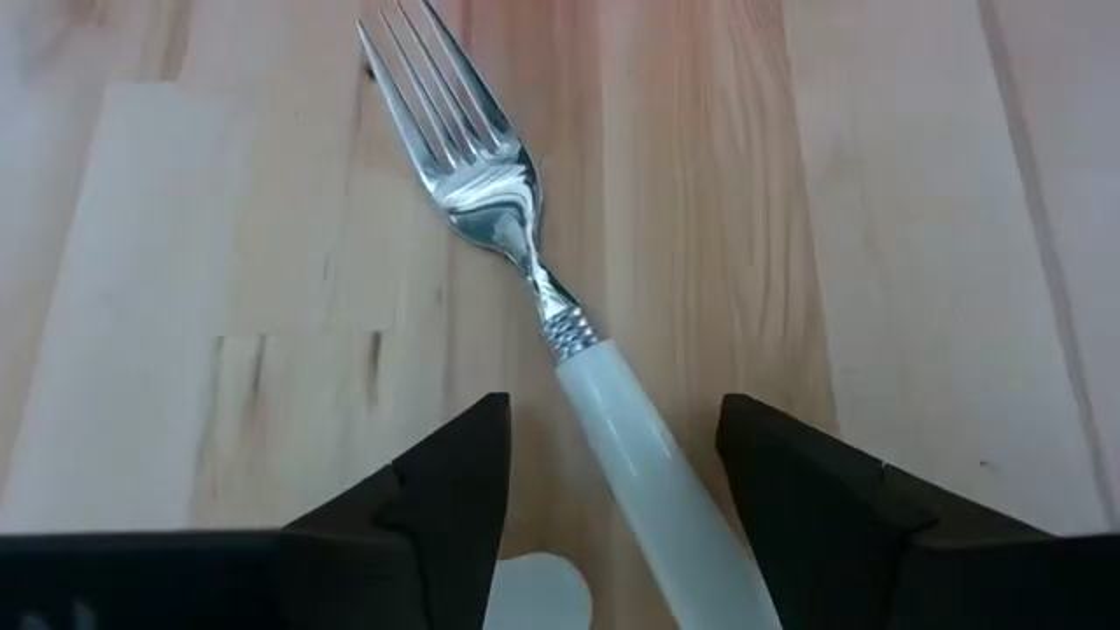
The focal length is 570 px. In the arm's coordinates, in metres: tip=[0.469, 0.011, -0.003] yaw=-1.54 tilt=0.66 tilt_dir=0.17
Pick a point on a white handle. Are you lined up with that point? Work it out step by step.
White handle: at (702, 566)
Spot straight below the gripper: (618, 419)
Gap right in the picture ~ 0.013 m
Gap up in the picture ~ -0.025 m
Picture right, in the arm's axes = (cos(yaw), sin(yaw)) = (cos(-1.54), sin(-1.54)) = (0.031, -1.000)
Picture up, in the arm's axes = (-sin(yaw), cos(yaw)) = (1.000, 0.031)
Move = gap right * picture right + gap up * picture up = 0.013 * (0.031, -1.000) + (-0.025) * (1.000, 0.031) = (-0.025, -0.014) m
Target = tip + move = (0.469, 0.011) + (-0.025, -0.014) = (0.444, -0.003) m
Length of the move = sqrt((-0.025)**2 + (-0.014)**2) = 0.029 m
Lined up (within 0.02 m)? 0.029 >= 0.02, so no
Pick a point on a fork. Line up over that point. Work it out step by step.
Fork: at (473, 160)
Spot straight below the gripper: (618, 419)
Gap right in the picture ~ -0.029 m
Gap up in the picture ~ 0.054 m
Picture right, in the arm's axes = (cos(yaw), sin(yaw)) = (cos(-1.54), sin(-1.54)) = (0.031, -1.000)
Picture up, in the arm's axes = (-sin(yaw), cos(yaw)) = (1.000, 0.031)
Move = gap right * picture right + gap up * picture up = -0.029 * (0.031, -1.000) + 0.054 * (1.000, 0.031) = (0.053, 0.031) m
Target = tip + move = (0.469, 0.011) + (0.053, 0.031) = (0.522, 0.042) m
Length of the move = sqrt(0.053**2 + 0.031**2) = 0.061 m
Already lined up (within 0.02 m)? 0.061 >= 0.02, so no
